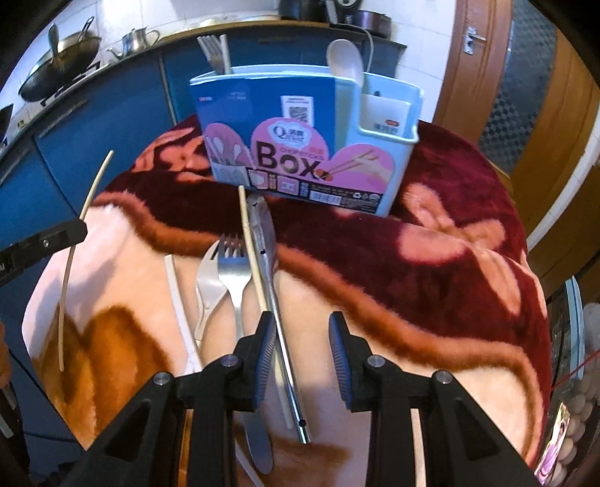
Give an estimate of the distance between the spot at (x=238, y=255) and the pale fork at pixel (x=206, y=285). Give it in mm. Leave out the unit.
31
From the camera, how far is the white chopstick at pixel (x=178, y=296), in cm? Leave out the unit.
14.4
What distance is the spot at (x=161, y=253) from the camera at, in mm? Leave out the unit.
166
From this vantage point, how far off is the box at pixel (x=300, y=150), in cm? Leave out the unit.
15.5
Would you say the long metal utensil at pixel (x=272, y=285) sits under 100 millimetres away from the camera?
no
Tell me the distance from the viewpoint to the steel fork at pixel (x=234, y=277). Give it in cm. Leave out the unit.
15.0
